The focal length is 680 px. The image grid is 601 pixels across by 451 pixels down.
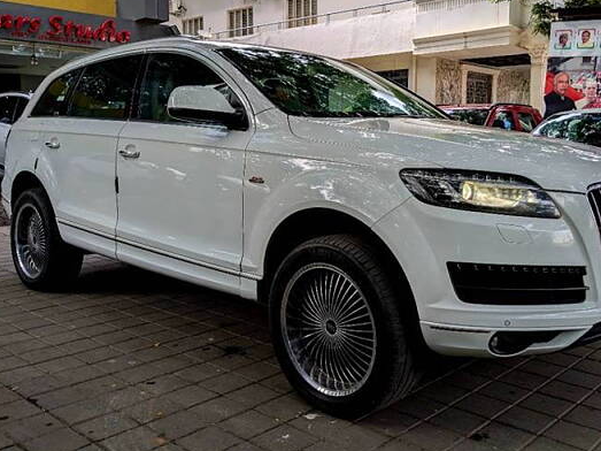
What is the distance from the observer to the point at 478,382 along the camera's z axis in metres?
3.72

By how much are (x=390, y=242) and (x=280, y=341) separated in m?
0.92

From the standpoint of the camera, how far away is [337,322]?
10.9 ft

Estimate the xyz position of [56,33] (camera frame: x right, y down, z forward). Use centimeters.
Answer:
(-457, -360, 1290)

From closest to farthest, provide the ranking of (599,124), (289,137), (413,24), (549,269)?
(549,269) → (289,137) → (599,124) → (413,24)

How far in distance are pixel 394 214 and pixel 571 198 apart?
2.48 ft

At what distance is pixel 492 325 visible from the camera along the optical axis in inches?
111

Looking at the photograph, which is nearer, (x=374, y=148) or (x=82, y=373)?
(x=374, y=148)

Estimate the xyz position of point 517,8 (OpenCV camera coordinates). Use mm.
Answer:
(6337, -6321, 19541)

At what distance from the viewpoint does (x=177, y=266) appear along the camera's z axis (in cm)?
411

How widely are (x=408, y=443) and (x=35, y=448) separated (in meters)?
1.60

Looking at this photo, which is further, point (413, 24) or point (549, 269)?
point (413, 24)

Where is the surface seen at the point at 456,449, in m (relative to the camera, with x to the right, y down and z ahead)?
(0.68, 0.97, 2.94)

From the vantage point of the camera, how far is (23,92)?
1243 centimetres

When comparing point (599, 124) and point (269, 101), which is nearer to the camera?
point (269, 101)

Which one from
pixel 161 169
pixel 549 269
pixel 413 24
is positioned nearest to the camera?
pixel 549 269

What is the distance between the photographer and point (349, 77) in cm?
444

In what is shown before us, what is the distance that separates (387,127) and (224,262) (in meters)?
1.16

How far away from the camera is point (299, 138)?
3446 millimetres

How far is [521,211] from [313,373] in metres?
1.34

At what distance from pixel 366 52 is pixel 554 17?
10.6 meters

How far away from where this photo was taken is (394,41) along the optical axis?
74.0 feet

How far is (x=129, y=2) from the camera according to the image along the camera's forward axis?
493cm
